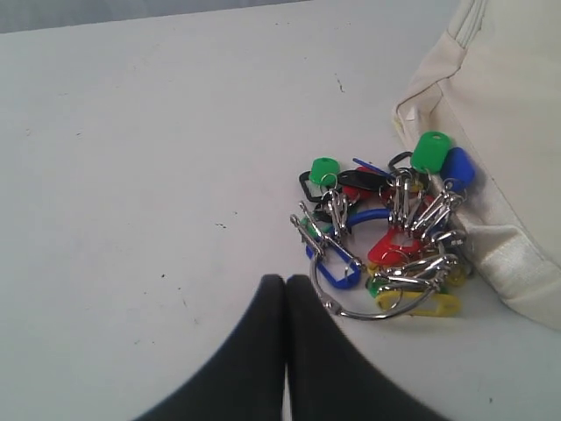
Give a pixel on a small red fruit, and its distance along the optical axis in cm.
I don't see the small red fruit anywhere in the frame.
Under 40 cm from the camera, point 13,281?
Yep.
The key tags located at 386,232 are how far from the camera in cm?
~31.0 cm.
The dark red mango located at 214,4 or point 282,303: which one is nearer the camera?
I can't find the dark red mango in this picture.
